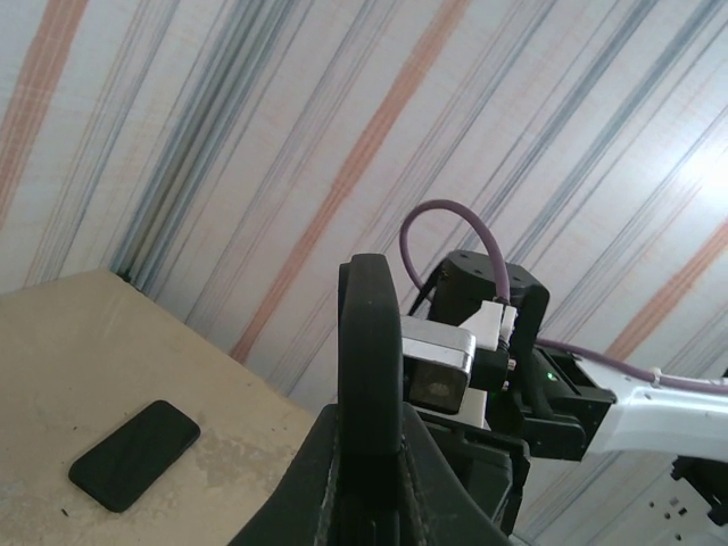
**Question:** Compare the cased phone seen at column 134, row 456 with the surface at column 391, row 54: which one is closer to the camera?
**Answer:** The cased phone seen at column 134, row 456

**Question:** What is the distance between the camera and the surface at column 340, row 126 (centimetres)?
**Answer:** 72.3 centimetres

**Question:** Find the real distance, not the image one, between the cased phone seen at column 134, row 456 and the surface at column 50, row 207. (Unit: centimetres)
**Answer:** 34.3 centimetres

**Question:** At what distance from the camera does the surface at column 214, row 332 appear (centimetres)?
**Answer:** 83.9 centimetres

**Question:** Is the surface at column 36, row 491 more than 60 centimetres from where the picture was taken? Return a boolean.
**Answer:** False

